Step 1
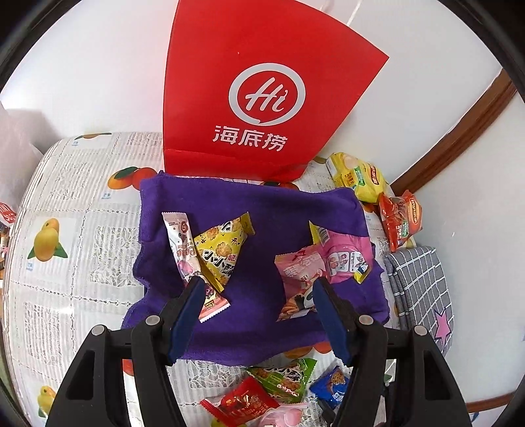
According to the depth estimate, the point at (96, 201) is 21.5 centimetres from the camera.
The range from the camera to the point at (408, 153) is 44.6 centimetres.
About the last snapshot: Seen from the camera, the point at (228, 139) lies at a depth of 23.4 centimetres.
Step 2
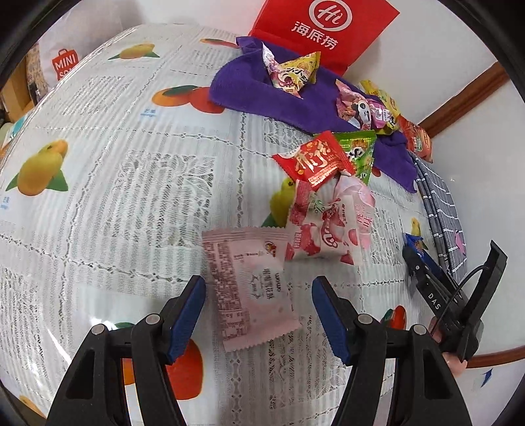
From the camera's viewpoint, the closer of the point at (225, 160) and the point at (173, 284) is the point at (173, 284).
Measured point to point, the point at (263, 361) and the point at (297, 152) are 18.1 centimetres apart.
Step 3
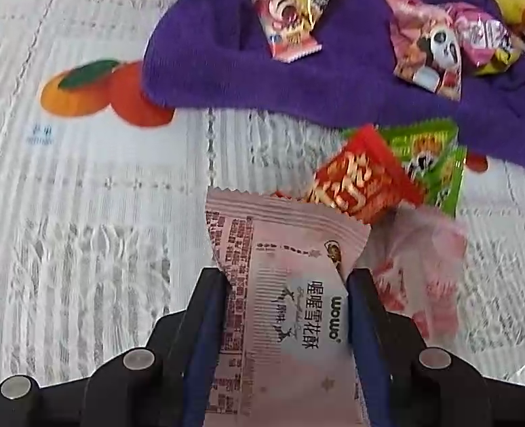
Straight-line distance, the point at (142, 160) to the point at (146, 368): 15.6 centimetres.
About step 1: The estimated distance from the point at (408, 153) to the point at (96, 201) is 73.4 centimetres.
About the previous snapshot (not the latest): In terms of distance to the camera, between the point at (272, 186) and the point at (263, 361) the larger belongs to the point at (272, 186).
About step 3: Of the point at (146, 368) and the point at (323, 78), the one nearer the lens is the point at (146, 368).
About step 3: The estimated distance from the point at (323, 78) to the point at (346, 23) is 12.1 centimetres.
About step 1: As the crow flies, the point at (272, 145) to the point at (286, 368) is 27.2 centimetres.
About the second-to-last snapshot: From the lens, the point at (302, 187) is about 16.2 centimetres away.
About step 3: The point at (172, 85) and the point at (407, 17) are 18.7 centimetres apart.
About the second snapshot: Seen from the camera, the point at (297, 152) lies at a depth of 18.3 centimetres.
